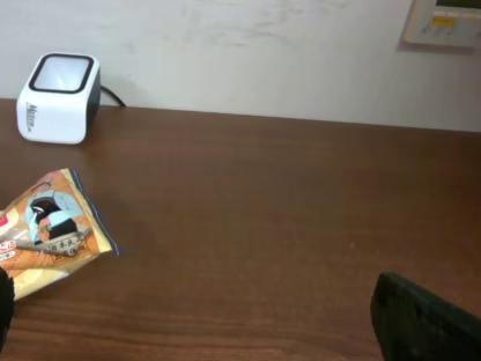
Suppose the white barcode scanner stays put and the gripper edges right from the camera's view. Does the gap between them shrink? no
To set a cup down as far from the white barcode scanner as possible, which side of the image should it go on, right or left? right
